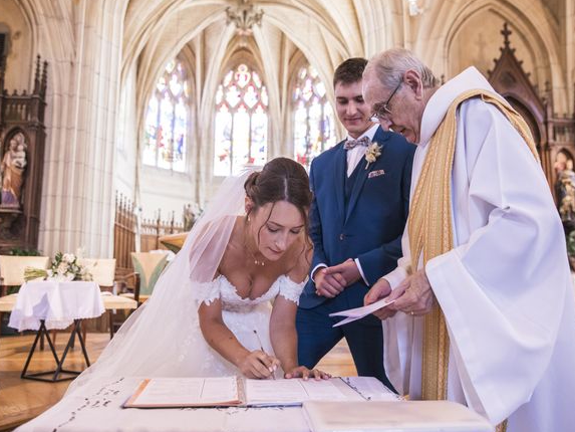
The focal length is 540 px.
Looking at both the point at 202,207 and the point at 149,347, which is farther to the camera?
the point at 202,207

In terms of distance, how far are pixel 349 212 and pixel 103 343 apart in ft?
21.7

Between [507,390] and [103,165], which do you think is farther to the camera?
[103,165]

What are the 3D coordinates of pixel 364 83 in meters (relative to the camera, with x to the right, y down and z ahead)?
(0.27, -0.46, 1.89)

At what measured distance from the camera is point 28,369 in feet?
17.9

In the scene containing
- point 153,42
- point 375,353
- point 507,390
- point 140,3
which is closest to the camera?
point 507,390

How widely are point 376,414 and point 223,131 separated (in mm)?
21188

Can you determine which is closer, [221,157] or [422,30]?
[422,30]

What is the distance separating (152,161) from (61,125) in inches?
349

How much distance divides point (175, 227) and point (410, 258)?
57.7 feet

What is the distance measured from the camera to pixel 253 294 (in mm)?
2414

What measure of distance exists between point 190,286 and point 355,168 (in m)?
0.90

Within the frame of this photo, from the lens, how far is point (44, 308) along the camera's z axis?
5.09m

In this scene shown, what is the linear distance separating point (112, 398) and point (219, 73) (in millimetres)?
20907

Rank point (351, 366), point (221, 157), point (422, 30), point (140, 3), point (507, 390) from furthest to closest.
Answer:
point (221, 157) > point (140, 3) > point (422, 30) > point (351, 366) > point (507, 390)

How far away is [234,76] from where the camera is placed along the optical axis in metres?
21.7

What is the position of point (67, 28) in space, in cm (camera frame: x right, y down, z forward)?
(-444, -378, 1105)

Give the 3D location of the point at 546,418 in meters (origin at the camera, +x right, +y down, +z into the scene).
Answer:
(0.75, 0.58, 1.56)

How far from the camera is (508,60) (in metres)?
12.1

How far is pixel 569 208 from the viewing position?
37.7ft

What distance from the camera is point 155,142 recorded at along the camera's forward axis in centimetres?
1978

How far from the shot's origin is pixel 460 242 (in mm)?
1707

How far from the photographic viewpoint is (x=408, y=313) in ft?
5.61
